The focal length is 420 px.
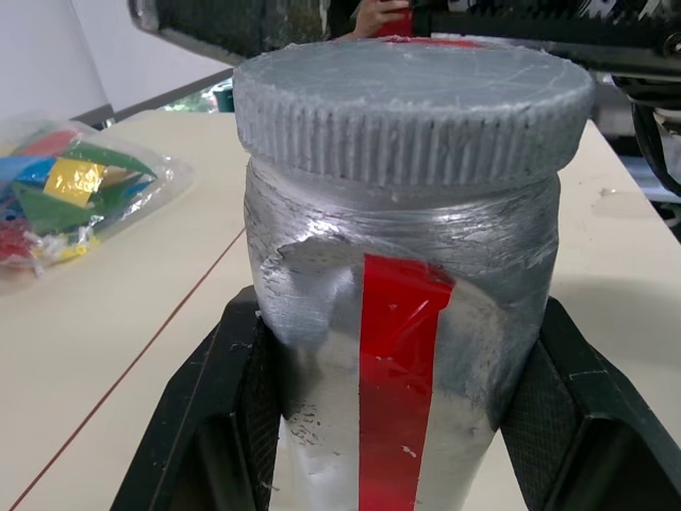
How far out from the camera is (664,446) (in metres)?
0.05

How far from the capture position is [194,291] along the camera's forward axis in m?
0.32

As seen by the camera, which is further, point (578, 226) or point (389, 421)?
point (578, 226)

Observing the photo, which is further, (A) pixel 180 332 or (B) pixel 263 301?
(A) pixel 180 332

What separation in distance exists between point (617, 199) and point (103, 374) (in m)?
0.43

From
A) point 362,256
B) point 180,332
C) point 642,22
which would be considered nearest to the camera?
point 362,256

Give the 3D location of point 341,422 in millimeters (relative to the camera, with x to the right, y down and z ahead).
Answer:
(0, 28, 70)

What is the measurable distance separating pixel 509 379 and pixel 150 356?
9.73 inches

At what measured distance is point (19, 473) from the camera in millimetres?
206

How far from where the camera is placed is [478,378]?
64 millimetres

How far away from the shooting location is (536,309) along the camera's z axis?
64mm

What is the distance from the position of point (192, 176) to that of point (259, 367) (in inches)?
17.72

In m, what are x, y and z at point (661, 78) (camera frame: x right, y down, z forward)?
(0.063, -0.035, 0.081)

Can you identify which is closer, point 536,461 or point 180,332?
point 536,461

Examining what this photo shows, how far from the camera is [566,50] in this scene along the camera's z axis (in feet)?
0.28

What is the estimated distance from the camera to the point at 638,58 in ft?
0.27

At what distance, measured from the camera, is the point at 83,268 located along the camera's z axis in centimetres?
34.8

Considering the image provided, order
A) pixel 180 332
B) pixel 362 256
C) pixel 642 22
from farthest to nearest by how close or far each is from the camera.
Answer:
pixel 180 332, pixel 642 22, pixel 362 256

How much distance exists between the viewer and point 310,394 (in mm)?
70

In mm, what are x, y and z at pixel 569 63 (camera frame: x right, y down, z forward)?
(35, -30, 64)

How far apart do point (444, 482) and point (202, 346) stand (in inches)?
2.01

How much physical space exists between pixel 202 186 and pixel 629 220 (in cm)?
41.2
